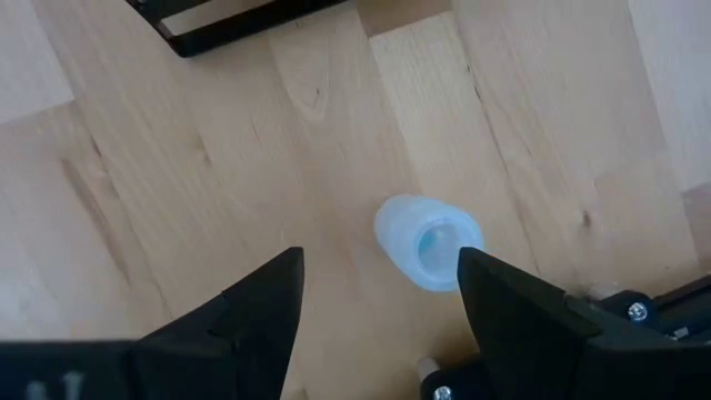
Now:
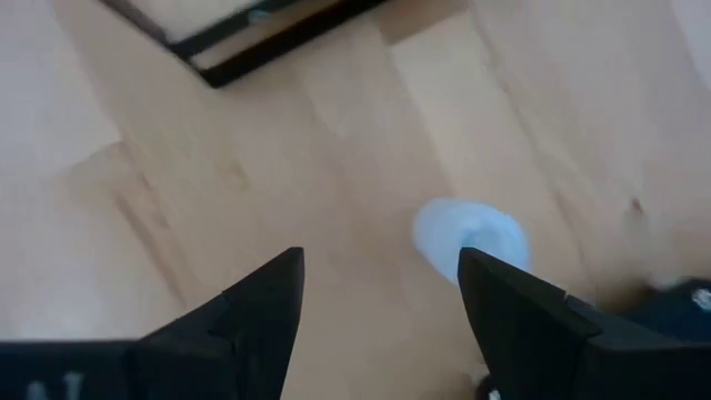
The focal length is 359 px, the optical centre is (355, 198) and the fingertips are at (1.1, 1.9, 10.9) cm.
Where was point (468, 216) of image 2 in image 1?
[432, 213]
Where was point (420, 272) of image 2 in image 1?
[379, 266]
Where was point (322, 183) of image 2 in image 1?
[288, 169]
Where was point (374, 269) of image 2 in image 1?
[334, 260]
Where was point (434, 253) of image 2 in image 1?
[396, 248]
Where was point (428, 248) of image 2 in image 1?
[390, 242]
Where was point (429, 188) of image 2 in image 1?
[394, 183]
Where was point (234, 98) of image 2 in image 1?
[204, 70]
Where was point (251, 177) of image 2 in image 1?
[215, 154]
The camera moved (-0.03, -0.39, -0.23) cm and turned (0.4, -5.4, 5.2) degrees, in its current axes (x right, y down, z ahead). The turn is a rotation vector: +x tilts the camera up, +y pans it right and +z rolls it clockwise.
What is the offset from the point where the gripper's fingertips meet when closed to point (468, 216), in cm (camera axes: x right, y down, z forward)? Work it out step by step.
Same point in image 1: (432, 213)
Lens distortion: small
Without the rotation = (432, 213) rotated by (-0.4, 5.4, -5.2) degrees = (469, 207)
Parallax in y = 207 − 216 = -9 px, too small to triangulate
Depth ≈ 15.6 cm
Right of the camera = (x − centre x) × depth ÷ focal length = (468 − 355) × 15.6 ÷ 359 = 4.9 cm
Down from the camera = (y − centre y) × depth ÷ focal length = (216 − 198) × 15.6 ÷ 359 = 0.8 cm
Offset = (right, down, depth) − fingertips = (4.9, 0.8, 15.6) − (1.1, 1.9, 10.9) = (3.8, -1.1, 4.7) cm
Between the fingers? no
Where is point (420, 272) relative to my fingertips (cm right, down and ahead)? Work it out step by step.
Same point in image 1: (379, 266)
Lens distortion: small
Without the rotation = (379, 266) rotated by (-0.4, 5.4, -5.2) degrees = (420, 265)
Parallax in y = 265 − 272 = -7 px, too small to triangulate
Depth ≈ 18.8 cm
Right of the camera = (x − centre x) × depth ÷ focal length = (420 − 355) × 18.8 ÷ 359 = 3.4 cm
Down from the camera = (y − centre y) × depth ÷ focal length = (272 − 198) × 18.8 ÷ 359 = 3.9 cm
Offset = (right, down, depth) − fingertips = (3.4, 3.9, 18.8) − (1.1, 1.9, 10.9) = (2.3, 2.0, 7.9) cm
Between the fingers? no
